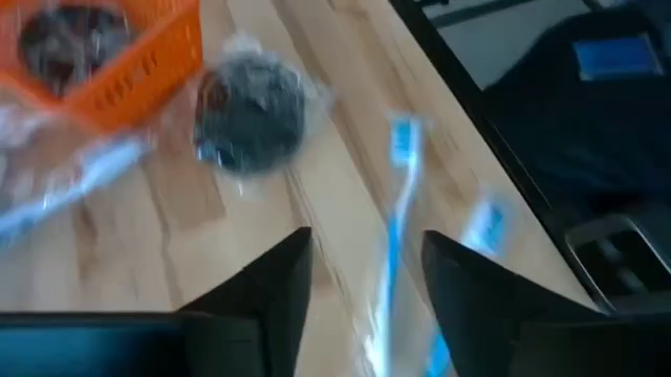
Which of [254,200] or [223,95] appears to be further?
[223,95]

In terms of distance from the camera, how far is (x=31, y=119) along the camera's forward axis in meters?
0.209

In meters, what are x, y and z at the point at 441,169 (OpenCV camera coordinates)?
(0.071, -0.016, 0.233)

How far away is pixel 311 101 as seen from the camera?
245 millimetres

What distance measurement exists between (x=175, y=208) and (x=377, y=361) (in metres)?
0.150

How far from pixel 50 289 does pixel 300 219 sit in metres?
0.145

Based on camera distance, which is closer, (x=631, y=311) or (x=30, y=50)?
(x=631, y=311)

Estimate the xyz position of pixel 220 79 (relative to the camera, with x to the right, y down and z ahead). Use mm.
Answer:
(-85, -82, 246)

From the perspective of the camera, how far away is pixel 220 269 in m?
0.199

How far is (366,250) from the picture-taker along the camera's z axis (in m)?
0.208

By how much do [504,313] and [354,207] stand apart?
0.518 ft

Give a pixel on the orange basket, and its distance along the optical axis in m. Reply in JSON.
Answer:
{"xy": [126, 63], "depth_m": 0.189}

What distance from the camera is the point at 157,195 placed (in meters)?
0.215

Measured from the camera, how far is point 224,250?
20.3 centimetres

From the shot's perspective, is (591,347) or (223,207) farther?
(223,207)

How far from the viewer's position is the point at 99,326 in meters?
0.034

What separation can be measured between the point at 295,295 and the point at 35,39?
0.854 ft

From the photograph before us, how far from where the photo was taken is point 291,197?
219mm
